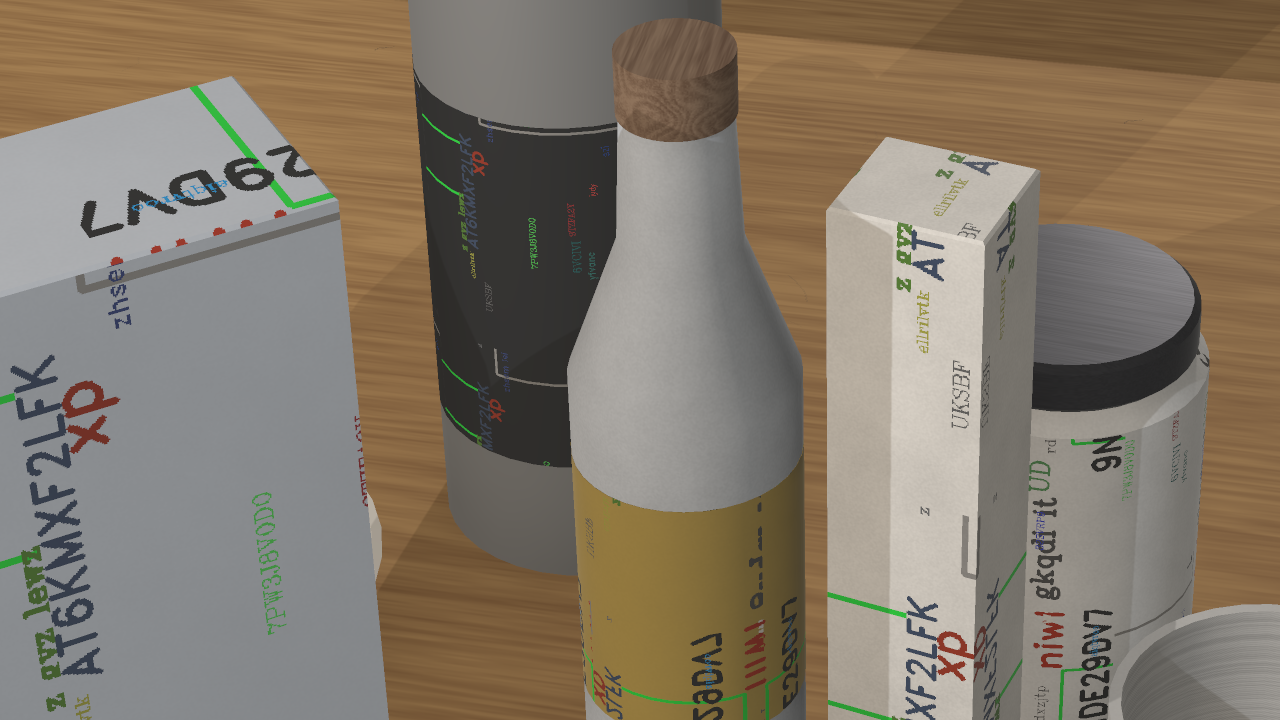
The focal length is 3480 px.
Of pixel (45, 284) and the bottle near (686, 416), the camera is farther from the bottle near (686, 416).
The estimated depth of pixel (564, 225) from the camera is 969 mm.
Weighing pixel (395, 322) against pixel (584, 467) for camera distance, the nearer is pixel (584, 467).
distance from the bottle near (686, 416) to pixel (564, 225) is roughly 126 mm
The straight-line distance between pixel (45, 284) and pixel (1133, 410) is 361 mm.
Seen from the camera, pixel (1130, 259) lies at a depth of 944 mm.
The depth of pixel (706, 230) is 845 mm.
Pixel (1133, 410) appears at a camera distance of 915 mm.
